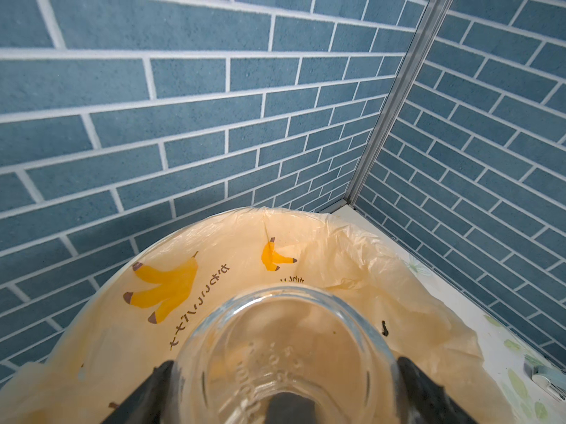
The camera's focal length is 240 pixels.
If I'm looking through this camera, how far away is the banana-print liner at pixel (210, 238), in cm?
20.4 cm

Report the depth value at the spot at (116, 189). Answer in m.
0.284 m

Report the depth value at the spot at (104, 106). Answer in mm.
231 mm

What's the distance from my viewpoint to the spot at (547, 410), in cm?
44.0 cm

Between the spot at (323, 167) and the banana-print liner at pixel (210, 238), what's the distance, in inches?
18.0 in

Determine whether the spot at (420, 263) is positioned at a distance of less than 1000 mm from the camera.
Yes

